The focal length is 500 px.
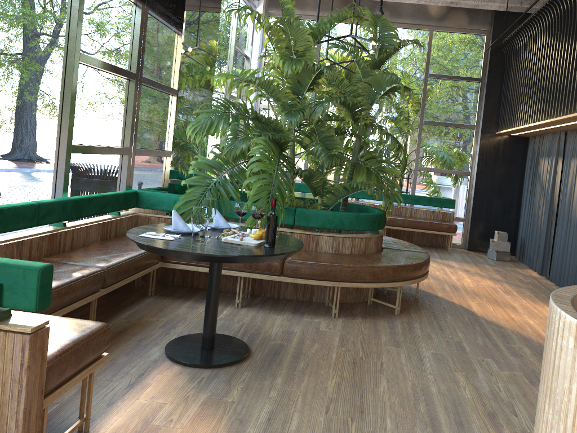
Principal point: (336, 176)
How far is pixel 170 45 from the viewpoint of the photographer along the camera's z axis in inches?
186

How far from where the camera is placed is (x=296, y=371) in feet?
10.1

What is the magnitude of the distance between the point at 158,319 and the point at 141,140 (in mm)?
1822

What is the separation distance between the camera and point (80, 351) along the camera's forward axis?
207 centimetres

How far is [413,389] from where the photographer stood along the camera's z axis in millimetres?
3004

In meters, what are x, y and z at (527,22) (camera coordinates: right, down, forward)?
(2.64, -2.13, 6.90)

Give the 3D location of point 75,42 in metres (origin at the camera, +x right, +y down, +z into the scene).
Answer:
(-1.94, -0.99, 3.71)

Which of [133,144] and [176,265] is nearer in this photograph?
[176,265]

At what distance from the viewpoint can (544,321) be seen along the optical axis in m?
4.74

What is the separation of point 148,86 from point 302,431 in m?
3.51

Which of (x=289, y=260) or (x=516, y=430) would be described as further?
(x=289, y=260)

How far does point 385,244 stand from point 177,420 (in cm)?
322

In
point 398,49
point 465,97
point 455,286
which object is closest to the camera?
point 398,49

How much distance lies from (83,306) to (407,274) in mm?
2627

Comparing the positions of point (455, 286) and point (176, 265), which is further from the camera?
point (455, 286)

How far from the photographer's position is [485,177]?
850 cm

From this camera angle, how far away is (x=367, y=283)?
4.18 m

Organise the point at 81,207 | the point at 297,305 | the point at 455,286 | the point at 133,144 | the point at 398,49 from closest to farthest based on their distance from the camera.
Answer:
the point at 81,207 < the point at 297,305 < the point at 133,144 < the point at 398,49 < the point at 455,286

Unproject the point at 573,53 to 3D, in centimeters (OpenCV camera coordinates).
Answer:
(261, -135, 550)

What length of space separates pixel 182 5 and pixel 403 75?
4853mm

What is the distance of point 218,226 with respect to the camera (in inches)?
141

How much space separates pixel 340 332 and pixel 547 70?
441cm

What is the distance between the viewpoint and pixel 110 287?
336 cm
